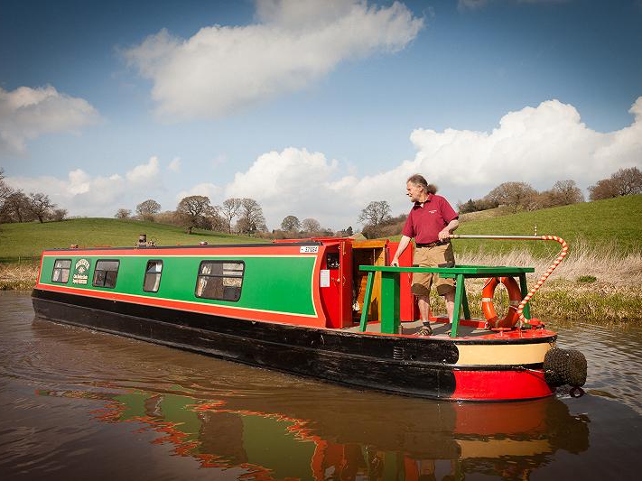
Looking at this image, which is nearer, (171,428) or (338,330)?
(171,428)

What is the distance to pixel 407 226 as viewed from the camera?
6079mm

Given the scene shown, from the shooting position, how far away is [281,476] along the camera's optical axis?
3.67 m

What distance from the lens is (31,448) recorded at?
168 inches

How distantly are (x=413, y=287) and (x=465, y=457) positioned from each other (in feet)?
7.34

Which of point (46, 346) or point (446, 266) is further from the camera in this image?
point (46, 346)

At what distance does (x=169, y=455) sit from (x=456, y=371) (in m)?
3.16

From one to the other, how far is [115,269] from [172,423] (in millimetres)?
6478

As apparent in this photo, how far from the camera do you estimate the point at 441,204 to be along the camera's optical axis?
5.83 meters

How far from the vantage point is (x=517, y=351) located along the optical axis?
5.15 meters

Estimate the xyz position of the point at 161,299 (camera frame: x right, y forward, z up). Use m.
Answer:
(-3.13, 8.88, -1.15)

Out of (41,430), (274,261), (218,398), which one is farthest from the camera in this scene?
(274,261)

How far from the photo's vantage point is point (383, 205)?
5754 centimetres

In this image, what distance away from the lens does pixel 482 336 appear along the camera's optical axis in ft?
17.7

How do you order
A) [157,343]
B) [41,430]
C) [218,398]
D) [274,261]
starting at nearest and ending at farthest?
[41,430], [218,398], [274,261], [157,343]

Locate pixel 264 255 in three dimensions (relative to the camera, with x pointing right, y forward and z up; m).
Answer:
(-0.91, 7.23, -0.25)

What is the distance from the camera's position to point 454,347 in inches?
204

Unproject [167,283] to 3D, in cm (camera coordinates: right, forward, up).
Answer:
(-300, 887, -85)

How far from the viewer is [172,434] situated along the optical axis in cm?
453

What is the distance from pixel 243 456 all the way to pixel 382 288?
2.68m

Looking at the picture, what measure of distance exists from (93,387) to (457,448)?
187 inches

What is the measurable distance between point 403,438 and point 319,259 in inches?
106

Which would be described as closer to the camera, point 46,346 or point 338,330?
point 338,330
